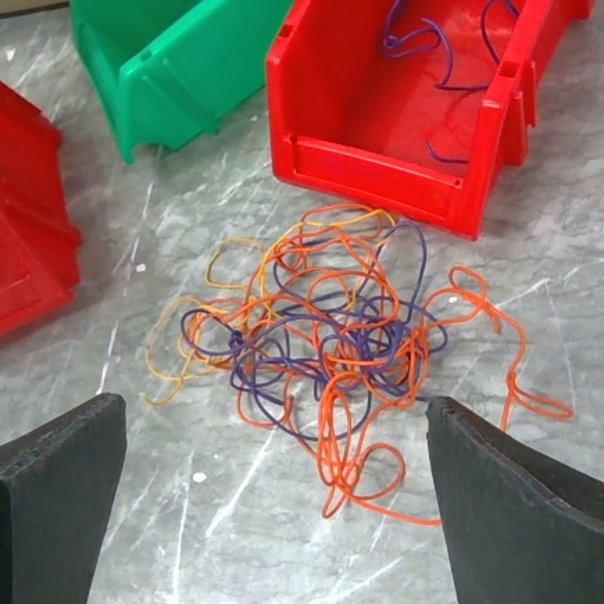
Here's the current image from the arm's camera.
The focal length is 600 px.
Distance from the fingertips to the green bin at (172, 52): 25.4 cm.
With the gripper as reference, the small red bin at (17, 285) sits to the left.
The TCP must translate sideways to align with the large red bin at (360, 110), by 4.3 cm right.
Looking down the gripper's axis, the fingertips are behind the small red bin at (17, 285) by 17.9 cm.
Projected onto the approach axis, the distance from the fingertips to the large red bin at (360, 110) comes to 25.0 cm.
